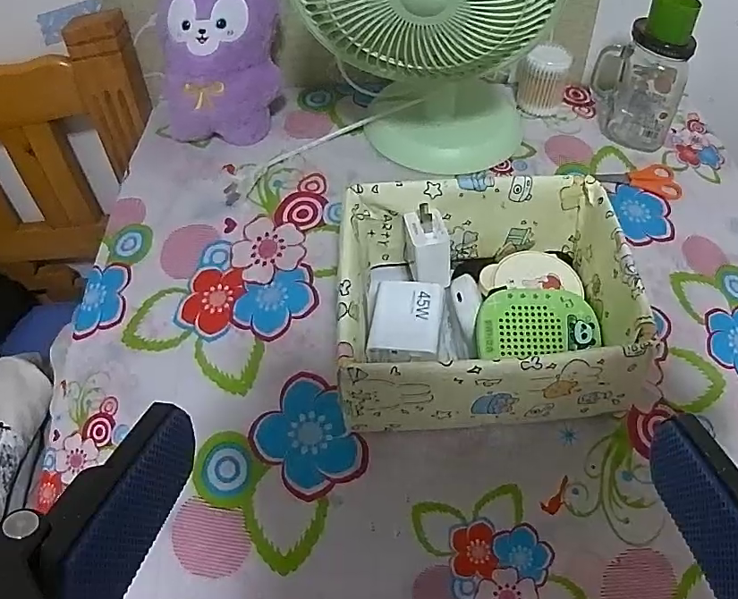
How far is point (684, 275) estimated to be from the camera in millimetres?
451

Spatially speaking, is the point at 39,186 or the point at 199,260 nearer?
the point at 199,260

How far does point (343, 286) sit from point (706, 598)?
13.21 inches

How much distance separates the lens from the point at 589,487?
1.147 feet

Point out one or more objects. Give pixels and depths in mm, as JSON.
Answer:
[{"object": "white plug charger", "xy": [428, 245], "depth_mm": 376}, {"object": "green perforated gadget", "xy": [535, 325], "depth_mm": 373}, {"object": "green desk fan", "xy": [428, 4], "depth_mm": 349}, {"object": "pale yellow cartoon-print box", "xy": [486, 392], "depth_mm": 326}, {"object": "cotton-swab tub", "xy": [544, 80], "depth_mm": 554}, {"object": "purple plush rabbit", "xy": [217, 44], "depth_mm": 493}]

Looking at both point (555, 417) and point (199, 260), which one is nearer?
point (555, 417)

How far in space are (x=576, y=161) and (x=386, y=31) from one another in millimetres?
273

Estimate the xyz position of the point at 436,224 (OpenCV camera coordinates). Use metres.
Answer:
(0.048, -0.053, 0.387)

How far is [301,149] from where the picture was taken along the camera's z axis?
567 mm

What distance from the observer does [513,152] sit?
55.5 cm

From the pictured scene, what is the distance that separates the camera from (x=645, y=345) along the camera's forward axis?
301mm

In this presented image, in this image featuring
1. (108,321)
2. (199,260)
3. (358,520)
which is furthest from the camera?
(199,260)

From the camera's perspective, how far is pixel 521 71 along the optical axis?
57.9 centimetres

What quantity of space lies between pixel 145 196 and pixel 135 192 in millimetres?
16

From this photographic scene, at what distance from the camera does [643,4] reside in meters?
0.55

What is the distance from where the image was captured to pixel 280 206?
0.52 meters

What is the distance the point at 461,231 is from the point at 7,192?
2.397ft

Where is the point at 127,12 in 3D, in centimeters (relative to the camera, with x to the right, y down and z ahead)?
(-29.2, -32.6, 53.6)
